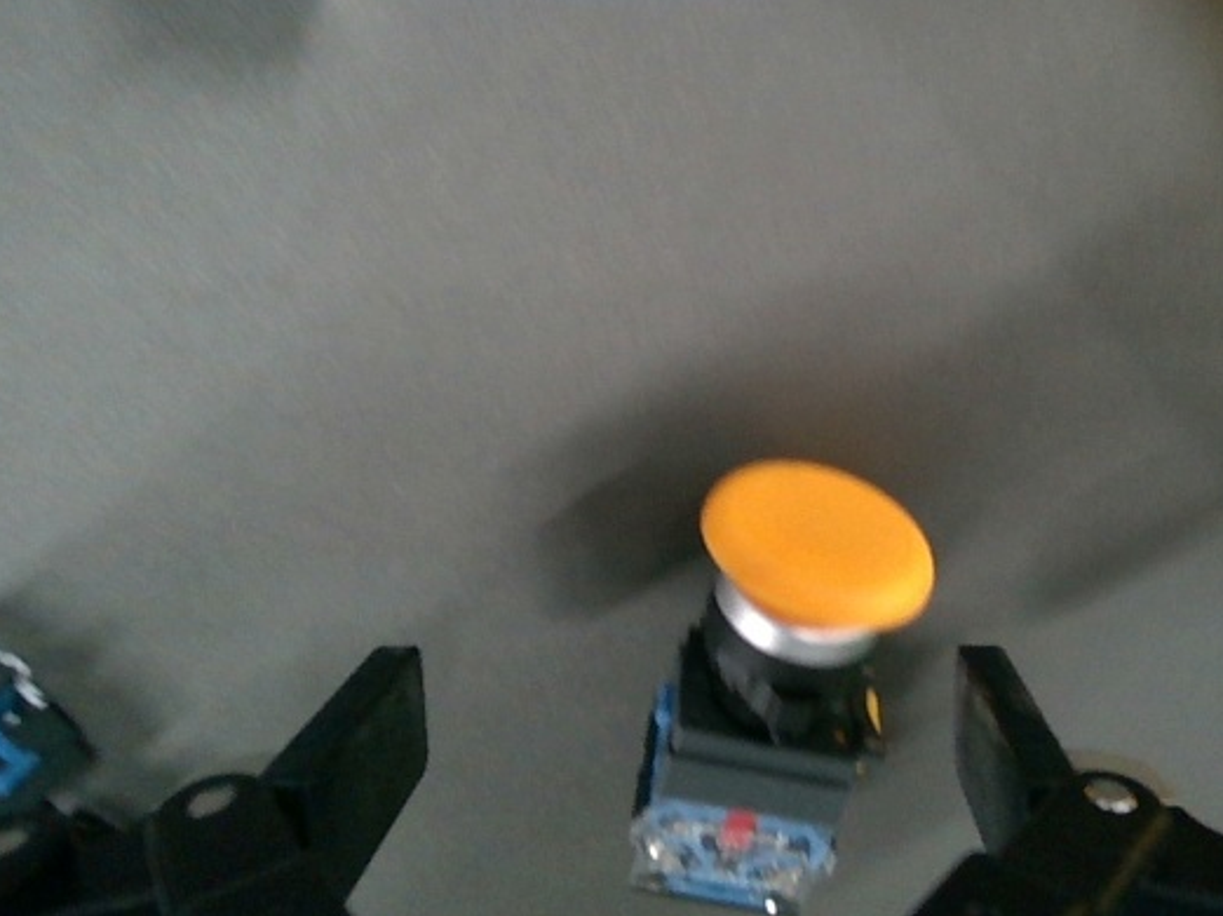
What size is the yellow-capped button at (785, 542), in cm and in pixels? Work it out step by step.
Physical size ≈ 3.7 cm
Opposite edges: (706, 539), (931, 550)
Apparent size = sqrt((931 - 706)^2 + (550 - 539)^2) = 225 px
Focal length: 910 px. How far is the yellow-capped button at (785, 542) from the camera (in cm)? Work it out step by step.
Depth = focal length * physical size / apparent size = 910 * 3.7 / 225 = 15.0 cm
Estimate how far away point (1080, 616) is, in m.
0.181
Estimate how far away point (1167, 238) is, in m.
0.154
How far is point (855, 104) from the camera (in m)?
0.146
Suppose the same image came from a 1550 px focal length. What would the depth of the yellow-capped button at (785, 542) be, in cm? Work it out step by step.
Depth = focal length * physical size / apparent size = 1550 * 3.7 / 225 = 25.5 cm
